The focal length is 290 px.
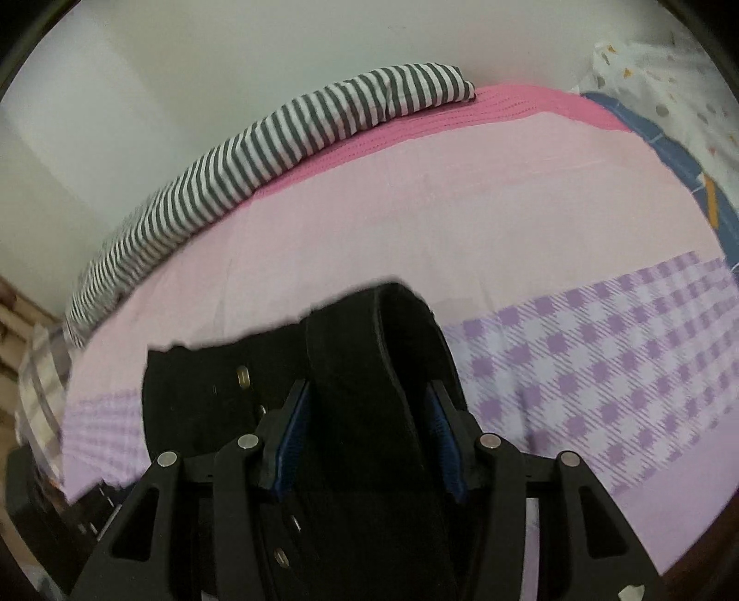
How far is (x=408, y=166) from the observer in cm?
26.6

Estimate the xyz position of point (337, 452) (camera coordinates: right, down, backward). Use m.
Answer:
(-0.012, 0.053, -0.100)

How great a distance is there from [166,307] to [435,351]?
36.3 centimetres

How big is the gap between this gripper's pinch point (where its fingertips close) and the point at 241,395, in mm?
71

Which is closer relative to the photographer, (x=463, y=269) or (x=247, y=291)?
(x=463, y=269)

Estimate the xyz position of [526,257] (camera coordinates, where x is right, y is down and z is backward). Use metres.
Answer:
(0.111, -0.040, -0.173)

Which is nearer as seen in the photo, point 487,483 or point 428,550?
point 487,483

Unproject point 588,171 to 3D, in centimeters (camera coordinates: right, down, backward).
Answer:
(21.2, -13.7, -18.5)

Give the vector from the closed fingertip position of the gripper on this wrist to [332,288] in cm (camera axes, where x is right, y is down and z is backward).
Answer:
(-2.9, -5.7, -8.9)

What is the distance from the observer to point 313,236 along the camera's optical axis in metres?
0.260

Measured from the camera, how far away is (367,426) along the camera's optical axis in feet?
0.306

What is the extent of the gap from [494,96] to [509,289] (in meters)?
0.337

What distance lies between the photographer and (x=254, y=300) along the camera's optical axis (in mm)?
247

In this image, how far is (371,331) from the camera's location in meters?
0.094

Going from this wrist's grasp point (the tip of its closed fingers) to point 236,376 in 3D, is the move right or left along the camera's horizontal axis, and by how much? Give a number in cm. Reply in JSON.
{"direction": "left", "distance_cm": 7.5}

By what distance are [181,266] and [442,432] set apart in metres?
0.419

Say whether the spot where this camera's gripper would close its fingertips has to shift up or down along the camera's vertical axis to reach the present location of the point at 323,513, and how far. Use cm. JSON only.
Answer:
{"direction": "down", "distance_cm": 5.2}

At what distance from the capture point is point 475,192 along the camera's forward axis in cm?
21.7

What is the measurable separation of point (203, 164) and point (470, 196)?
1.254ft

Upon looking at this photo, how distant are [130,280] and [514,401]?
576 millimetres

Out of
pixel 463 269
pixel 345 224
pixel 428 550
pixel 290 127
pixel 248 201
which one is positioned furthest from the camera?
pixel 248 201

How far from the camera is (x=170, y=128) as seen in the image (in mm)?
343

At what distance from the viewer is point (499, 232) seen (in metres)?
0.190

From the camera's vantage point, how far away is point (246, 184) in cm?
34.1

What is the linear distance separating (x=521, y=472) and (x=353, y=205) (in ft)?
0.848

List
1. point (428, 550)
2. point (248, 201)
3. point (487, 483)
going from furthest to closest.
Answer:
point (248, 201) → point (428, 550) → point (487, 483)

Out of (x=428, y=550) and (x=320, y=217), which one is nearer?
(x=428, y=550)
